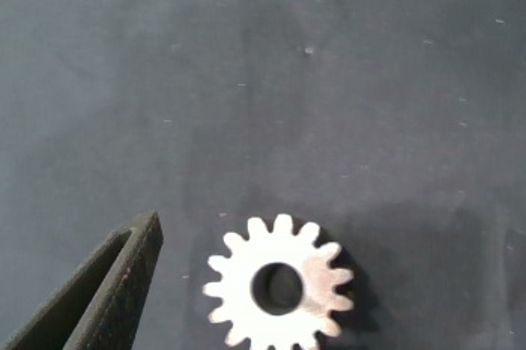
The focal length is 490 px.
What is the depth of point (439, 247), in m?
0.156
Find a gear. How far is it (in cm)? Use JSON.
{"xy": [272, 247], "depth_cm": 13.8}
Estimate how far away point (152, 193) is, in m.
0.165
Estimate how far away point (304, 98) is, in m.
0.159
